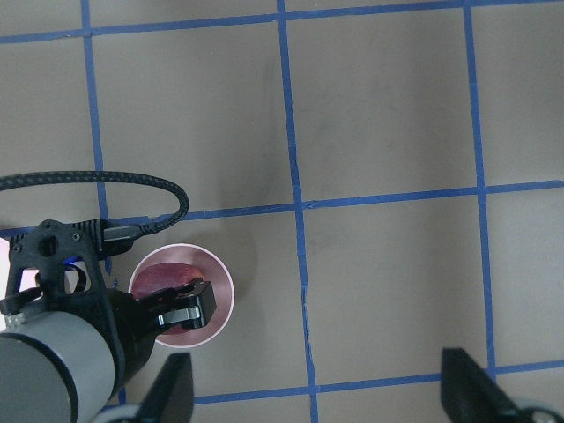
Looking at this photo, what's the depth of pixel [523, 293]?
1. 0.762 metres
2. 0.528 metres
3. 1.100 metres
2
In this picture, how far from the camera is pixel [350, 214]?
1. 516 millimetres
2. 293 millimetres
1
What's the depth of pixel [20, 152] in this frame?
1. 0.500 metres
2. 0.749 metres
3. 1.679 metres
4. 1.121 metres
1
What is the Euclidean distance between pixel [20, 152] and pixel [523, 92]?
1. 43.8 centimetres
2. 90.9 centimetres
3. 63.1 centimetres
3
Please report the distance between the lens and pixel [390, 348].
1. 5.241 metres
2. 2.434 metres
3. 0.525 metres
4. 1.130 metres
3
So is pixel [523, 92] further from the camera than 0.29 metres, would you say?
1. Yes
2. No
1
